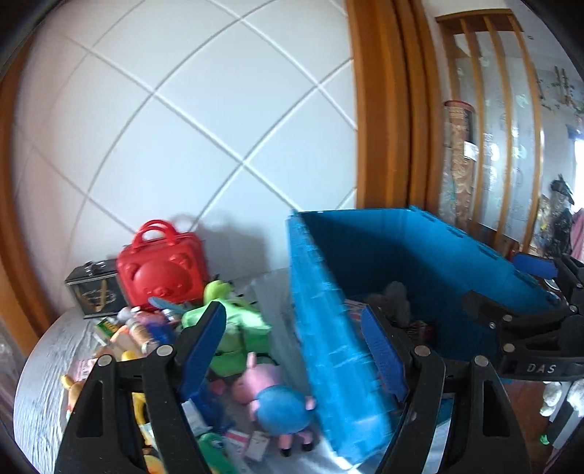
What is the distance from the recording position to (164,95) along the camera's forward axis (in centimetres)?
51.7

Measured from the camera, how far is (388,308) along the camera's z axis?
0.592m

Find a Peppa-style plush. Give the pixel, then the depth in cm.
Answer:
(277, 397), 32.8 cm

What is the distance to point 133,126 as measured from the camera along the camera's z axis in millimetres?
516

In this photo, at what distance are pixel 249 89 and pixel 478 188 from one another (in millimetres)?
1366

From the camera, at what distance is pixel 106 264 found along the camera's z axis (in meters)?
0.579

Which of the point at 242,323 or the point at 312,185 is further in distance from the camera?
the point at 312,185

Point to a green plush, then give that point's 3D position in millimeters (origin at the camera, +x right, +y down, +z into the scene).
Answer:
[234,325], at (-130, 176, 474)

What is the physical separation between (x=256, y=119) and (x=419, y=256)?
0.680 meters

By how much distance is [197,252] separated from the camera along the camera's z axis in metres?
0.634

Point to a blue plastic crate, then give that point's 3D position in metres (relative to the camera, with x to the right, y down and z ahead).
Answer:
(329, 328), at (0.043, 0.095, 0.246)

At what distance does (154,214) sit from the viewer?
2.156ft

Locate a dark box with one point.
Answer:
(91, 292)

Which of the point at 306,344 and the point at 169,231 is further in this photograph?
the point at 169,231

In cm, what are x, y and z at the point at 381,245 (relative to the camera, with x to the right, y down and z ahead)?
(28.2, -0.6, 66.4)

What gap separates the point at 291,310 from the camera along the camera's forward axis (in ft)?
2.171

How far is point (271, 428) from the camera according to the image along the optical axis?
0.950 ft

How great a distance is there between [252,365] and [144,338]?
25.0cm

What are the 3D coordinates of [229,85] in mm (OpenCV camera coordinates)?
(-206, -536, 585)

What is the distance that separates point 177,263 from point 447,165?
127.7 cm

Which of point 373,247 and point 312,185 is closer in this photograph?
point 373,247

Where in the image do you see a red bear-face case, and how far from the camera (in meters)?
[161,270], 0.575 meters
